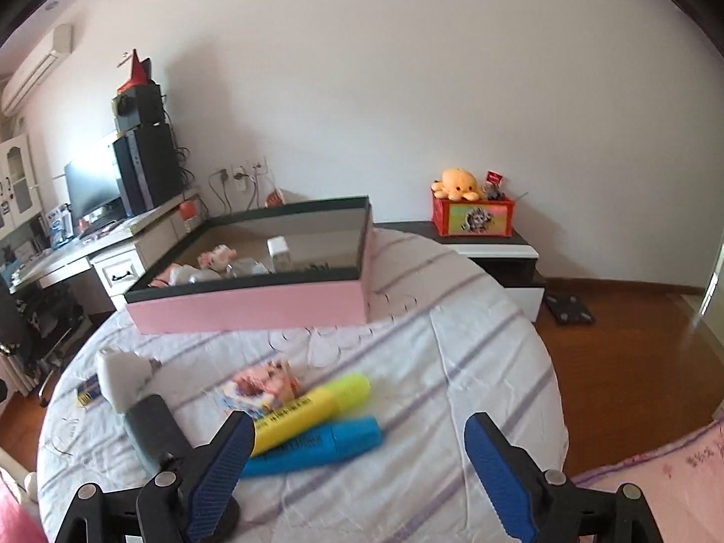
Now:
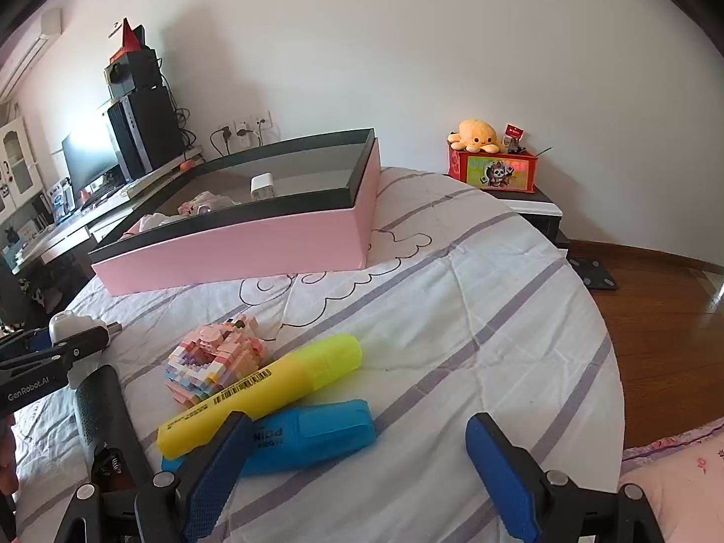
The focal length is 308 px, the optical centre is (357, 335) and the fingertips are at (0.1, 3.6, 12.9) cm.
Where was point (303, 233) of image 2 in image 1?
[319, 298]
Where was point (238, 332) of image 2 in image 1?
[280, 373]
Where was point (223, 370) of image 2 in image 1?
[273, 399]
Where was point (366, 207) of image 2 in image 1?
[366, 274]
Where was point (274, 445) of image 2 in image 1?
[316, 447]
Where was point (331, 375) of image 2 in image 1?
[351, 401]
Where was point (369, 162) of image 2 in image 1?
[367, 233]
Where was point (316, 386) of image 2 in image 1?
[341, 409]
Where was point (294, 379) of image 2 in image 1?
[327, 405]
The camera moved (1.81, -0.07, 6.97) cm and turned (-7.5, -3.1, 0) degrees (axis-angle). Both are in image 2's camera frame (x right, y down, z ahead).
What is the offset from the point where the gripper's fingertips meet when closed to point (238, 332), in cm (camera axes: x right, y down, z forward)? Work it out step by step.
Match in image 1: (280, 373)
Lens distortion: small
Corrected for the turn = (280, 373) rotated by (7.5, 3.1, 0) degrees = (298, 332)
Shift in x = 298 - 238 = 60 px
Pixels from centre = 298 - 357 = -59 px
Depth = (focal length * move right - pixels from centre * move ahead) / shift = (308 * 1.81 - (-59) * 6.97) / 60 = (557.48 - (-411.23)) / 60 = 968.71 / 60 = 16.1 cm
Right of the camera: about -6.6 cm
Down from the camera: about -0.2 cm
From the fingertips = (right, down, depth) - fingertips = (-6.6, -0.2, 16.1) - (0.1, 3.6, 12.9) = (-6.7, -3.8, 3.2) cm
Would closing now pinch that exact spot? no
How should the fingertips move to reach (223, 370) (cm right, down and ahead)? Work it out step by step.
Match in image 1: (273, 399)
Lens distortion: small
Corrected for the turn = (273, 399) rotated by (7.5, 3.1, 0) degrees = (292, 357)
Shift in x = 292 - 223 = 69 px
Pixels from centre = 292 - 357 = -65 px
Depth = (focal length * move right - pixels from centre * move ahead) / shift = (308 * 1.81 - (-65) * 6.97) / 69 = (557.48 - (-453.05)) / 69 = 1010.53 / 69 = 14.6 cm
Right of the camera: about -6.9 cm
Down from the camera: about 1.8 cm
From the fingertips = (right, down, depth) - fingertips = (-6.9, 1.8, 14.6) - (0.1, 3.6, 12.9) = (-7.0, -1.8, 1.7) cm
Would closing now pinch that exact spot? no
